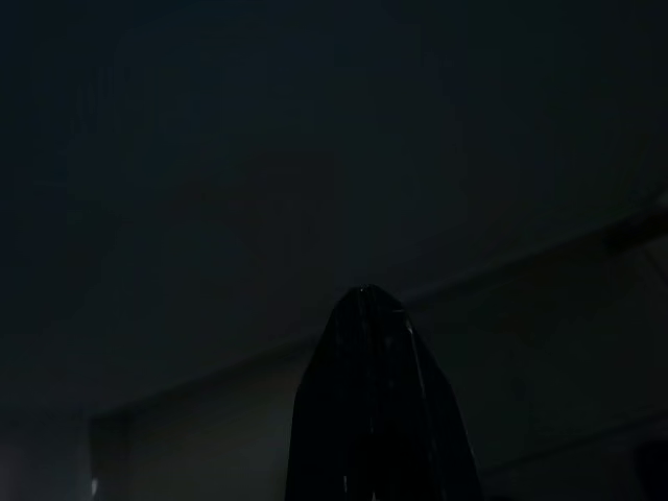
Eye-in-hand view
Not the pixel distance, the real one: how far is point (78, 452) from point (419, 363)? ~75.2 cm
what's the real distance point (366, 326) to point (364, 349) I get 0.6 cm.
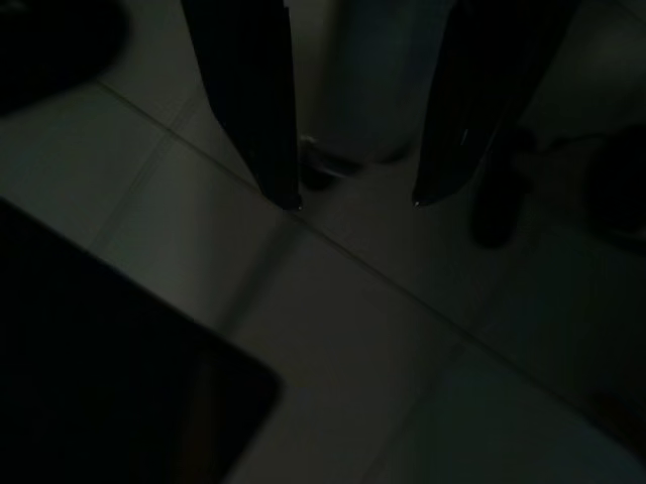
Not the pixel distance, the real one: how far is point (133, 148) from point (157, 145)? ~4.1 cm
what's the real distance point (418, 291) to point (270, 315) I get 25.4 cm.
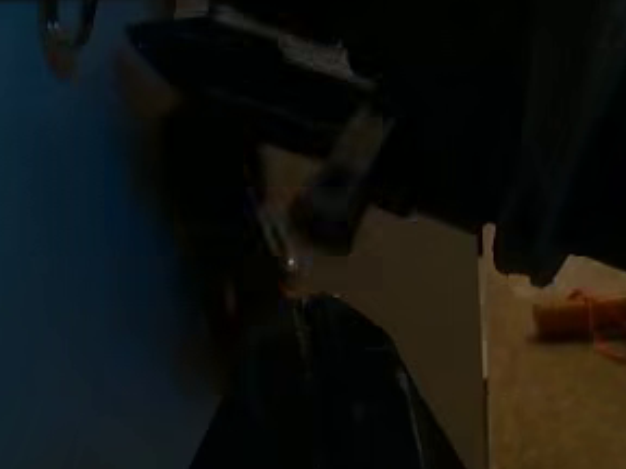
Not the pixel distance, the real one: how far is point (161, 31) from point (118, 116)? ~2.5 cm
what's the real distance point (514, 248) to point (292, 118) I get 6.2 cm.
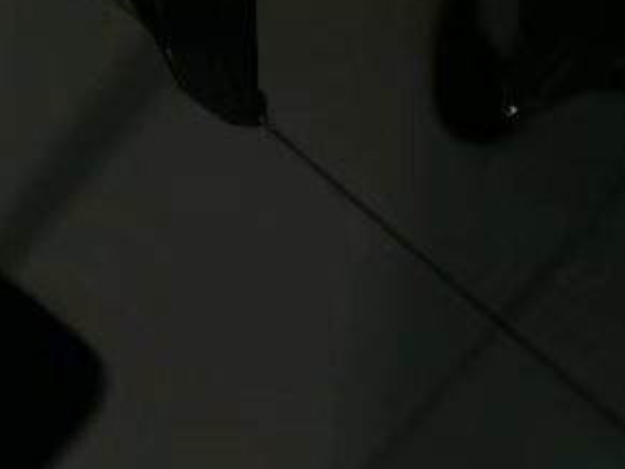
Not the pixel distance, the real one: how far is point (376, 233) from point (333, 237)? ~3.5 cm
what's the real distance point (530, 48) to point (330, 179) I get 59.9 cm.
